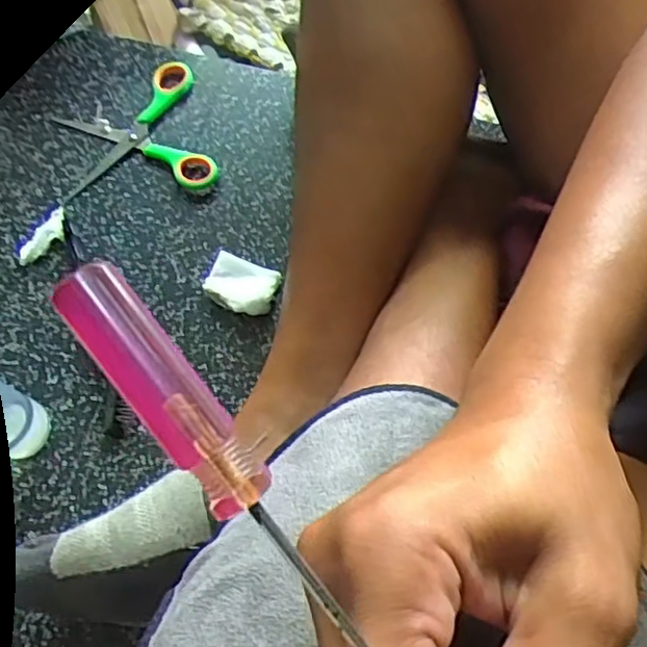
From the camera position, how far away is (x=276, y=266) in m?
0.538

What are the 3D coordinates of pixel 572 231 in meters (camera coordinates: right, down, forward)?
(0.092, -0.034, 0.255)

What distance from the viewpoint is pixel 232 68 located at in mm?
587

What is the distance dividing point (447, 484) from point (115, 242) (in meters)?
0.433

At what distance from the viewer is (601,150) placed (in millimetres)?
281

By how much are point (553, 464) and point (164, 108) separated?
495 millimetres

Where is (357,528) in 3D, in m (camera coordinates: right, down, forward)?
(0.008, 0.048, 0.160)

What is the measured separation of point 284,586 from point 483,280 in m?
0.256

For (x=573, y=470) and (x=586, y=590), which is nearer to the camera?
(x=586, y=590)

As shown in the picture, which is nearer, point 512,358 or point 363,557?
point 363,557

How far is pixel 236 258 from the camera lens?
52.5cm

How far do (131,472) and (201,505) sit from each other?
0.095 metres

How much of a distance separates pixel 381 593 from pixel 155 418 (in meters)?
0.063

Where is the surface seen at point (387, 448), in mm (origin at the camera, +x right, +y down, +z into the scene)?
(29, 57, 315)

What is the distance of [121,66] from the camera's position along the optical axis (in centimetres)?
59.5

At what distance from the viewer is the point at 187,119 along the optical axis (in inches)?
22.82

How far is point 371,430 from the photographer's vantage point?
32.7 centimetres

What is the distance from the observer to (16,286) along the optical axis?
528 millimetres

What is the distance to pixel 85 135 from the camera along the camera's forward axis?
571 mm

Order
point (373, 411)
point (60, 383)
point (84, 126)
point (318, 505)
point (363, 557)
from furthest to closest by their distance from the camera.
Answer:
point (84, 126), point (60, 383), point (373, 411), point (318, 505), point (363, 557)

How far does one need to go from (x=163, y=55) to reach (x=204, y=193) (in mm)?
140

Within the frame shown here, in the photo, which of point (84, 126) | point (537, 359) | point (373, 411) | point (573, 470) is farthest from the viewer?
point (84, 126)

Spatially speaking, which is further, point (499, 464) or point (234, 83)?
point (234, 83)
